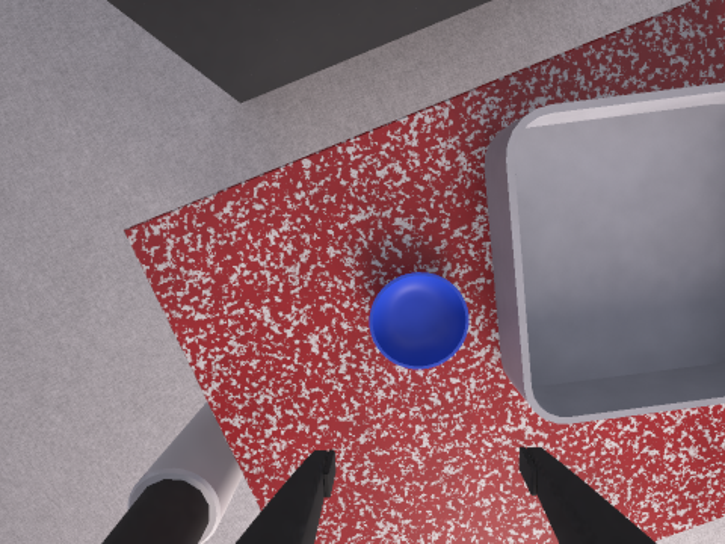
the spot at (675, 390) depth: 36.5 centimetres
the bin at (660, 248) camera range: 38.7 centimetres
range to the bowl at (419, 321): 40.4 centimetres
